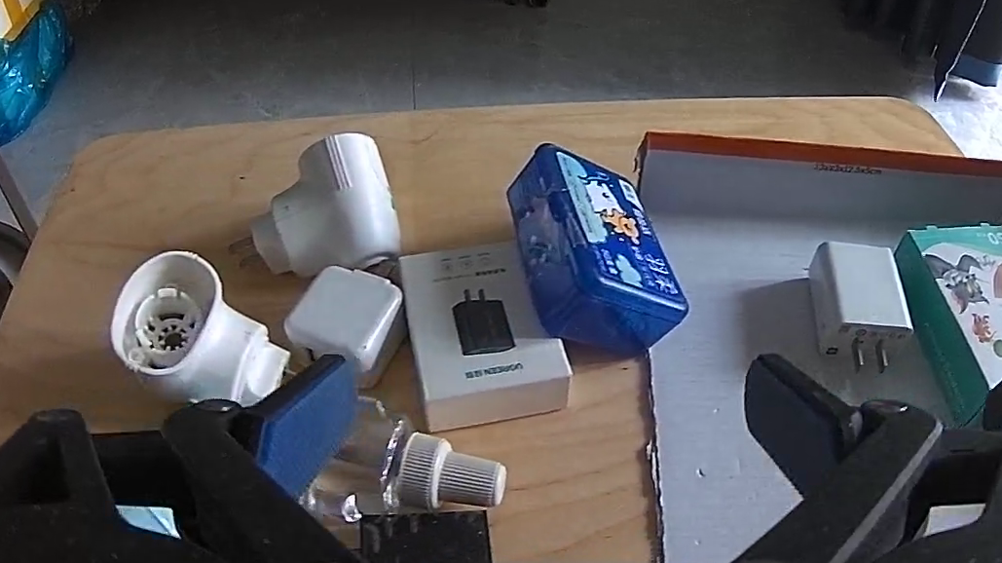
1. Along whichever side is longest, how long is the blue tissue pack at pixel 597,271? Reply in plain English.
I'd guess 92 millimeters.
2. The small white adapter at pixel 857,288 — depth? Reply in plain English.
About 284 millimeters.
3. Judging from the image, how far is the small white adapter at pixel 857,288 from the blue tissue pack at pixel 597,271? Reply in plain English.
Best guess: 115 millimeters.
